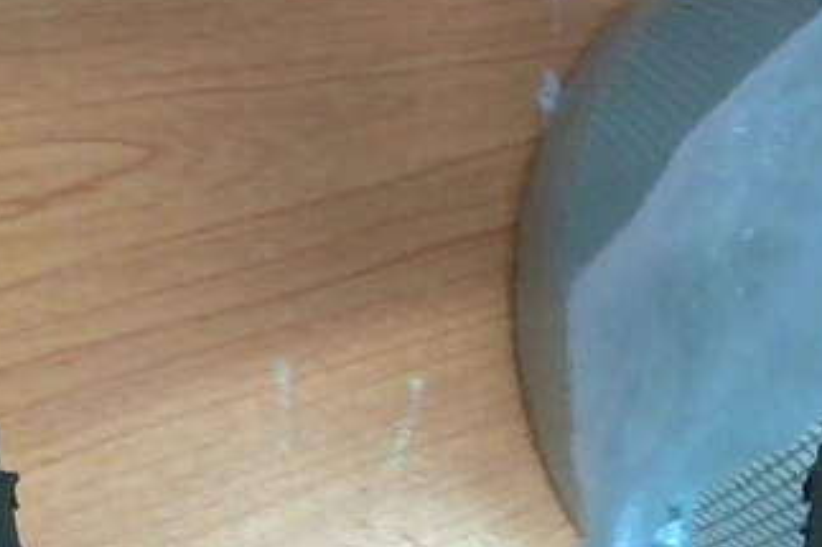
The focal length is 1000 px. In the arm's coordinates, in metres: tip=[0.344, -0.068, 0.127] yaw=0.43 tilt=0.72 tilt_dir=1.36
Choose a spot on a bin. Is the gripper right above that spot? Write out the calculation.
Bin: pixel (713, 49)
Going straight down, the gripper lands at: (140, 369)
Gap right in the picture ≈ 0.107 m
Gap up in the picture ≈ 0.066 m
Picture right, in the arm's axes = (cos(yaw), sin(yaw)) = (cos(0.43), sin(0.43)) = (0.909, 0.417)
Picture up, in the arm's axes = (-sin(yaw), cos(yaw)) = (-0.417, 0.909)
Move = gap right * picture right + gap up * picture up = 0.107 * (0.909, 0.417) + 0.066 * (-0.417, 0.909) = (0.070, 0.105) m
Goal = tip + move = (0.344, -0.068) + (0.070, 0.105) = (0.414, 0.037) m
Length of the move = sqrt(0.070^2 + 0.105^2) = 0.126 m
Lined up (within 0.02 m)? 0.126 >= 0.02, so no
